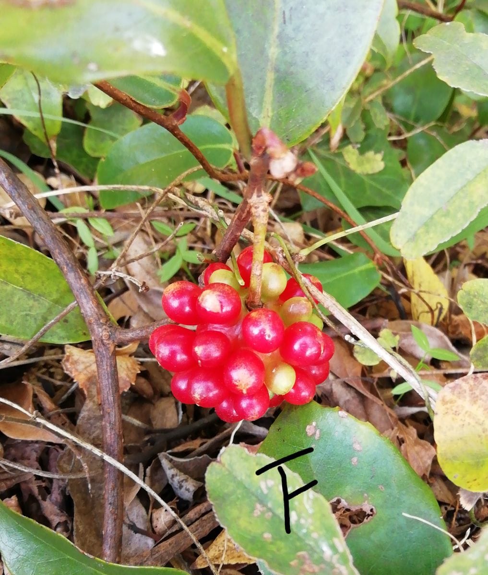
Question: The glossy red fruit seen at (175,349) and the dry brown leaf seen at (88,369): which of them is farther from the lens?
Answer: dry brown leaf

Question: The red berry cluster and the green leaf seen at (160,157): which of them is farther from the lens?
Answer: green leaf

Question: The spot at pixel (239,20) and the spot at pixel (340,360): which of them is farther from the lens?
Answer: spot at pixel (340,360)

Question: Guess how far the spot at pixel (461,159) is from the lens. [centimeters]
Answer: 14.4

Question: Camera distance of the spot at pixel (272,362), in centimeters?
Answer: 13.8

